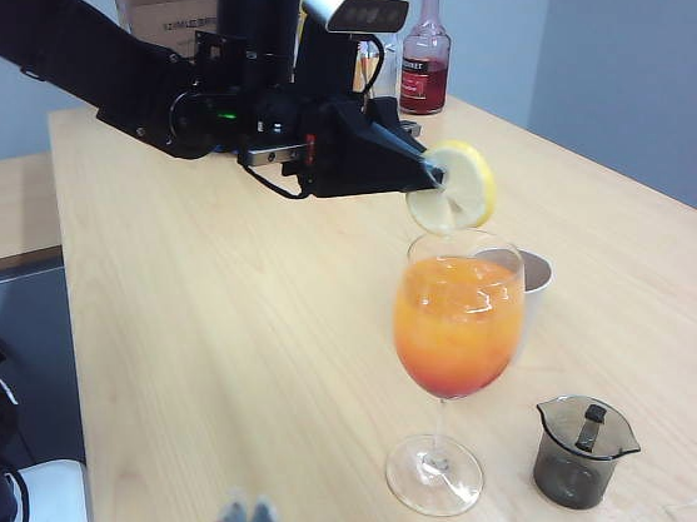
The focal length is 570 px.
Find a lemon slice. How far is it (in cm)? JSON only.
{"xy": [459, 205], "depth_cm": 34.0}
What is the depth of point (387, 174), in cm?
35.4
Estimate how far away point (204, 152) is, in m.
0.392
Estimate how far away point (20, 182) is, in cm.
125.7
